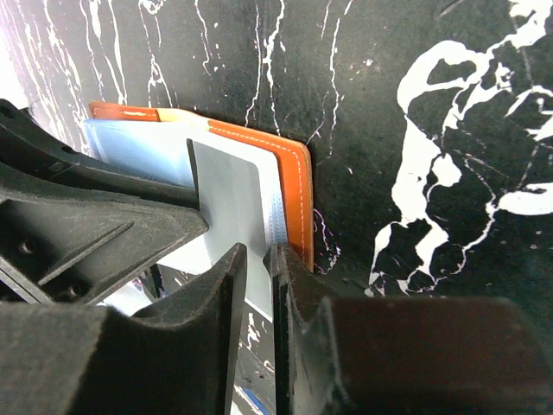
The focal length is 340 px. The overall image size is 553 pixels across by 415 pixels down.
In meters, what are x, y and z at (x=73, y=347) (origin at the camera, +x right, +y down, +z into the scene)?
(-0.018, 0.012, 0.030)

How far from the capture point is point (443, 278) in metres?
0.102

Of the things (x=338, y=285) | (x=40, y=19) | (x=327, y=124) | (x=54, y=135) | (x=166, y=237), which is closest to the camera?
(x=327, y=124)

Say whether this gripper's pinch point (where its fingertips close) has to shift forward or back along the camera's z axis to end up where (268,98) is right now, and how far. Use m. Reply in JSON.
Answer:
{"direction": "back", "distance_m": 0.023}

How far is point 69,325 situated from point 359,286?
0.372 ft

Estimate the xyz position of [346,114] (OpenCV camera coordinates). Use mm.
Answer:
(21, -30, 104)

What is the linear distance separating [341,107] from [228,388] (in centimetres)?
9.2

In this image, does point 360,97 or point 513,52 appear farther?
point 360,97

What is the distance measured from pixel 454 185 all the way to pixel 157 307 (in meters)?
0.081

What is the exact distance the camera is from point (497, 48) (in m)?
0.071

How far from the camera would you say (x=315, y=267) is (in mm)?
147

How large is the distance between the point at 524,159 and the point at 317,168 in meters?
0.063

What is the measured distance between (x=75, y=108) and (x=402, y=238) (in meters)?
0.332

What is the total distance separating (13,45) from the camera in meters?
0.410

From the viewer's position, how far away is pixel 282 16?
0.107 m

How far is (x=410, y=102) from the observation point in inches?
3.48

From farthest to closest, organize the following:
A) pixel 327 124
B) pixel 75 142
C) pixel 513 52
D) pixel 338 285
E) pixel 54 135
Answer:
pixel 54 135 > pixel 75 142 > pixel 338 285 > pixel 327 124 > pixel 513 52

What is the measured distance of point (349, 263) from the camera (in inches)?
5.12

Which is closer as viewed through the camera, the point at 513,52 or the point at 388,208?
the point at 513,52

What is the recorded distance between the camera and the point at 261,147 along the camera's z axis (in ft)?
0.437

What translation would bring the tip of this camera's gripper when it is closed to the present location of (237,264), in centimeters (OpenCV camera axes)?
(-0.6, 0.2, -2.8)

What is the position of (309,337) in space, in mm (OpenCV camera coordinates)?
(4, 17, 46)

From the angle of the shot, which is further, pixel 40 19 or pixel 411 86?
pixel 40 19

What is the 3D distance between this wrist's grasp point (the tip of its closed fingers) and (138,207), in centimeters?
6.0

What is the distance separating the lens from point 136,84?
20.3 cm

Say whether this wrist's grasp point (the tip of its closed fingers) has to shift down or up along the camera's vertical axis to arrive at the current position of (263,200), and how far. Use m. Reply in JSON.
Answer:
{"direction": "up", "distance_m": 0.021}
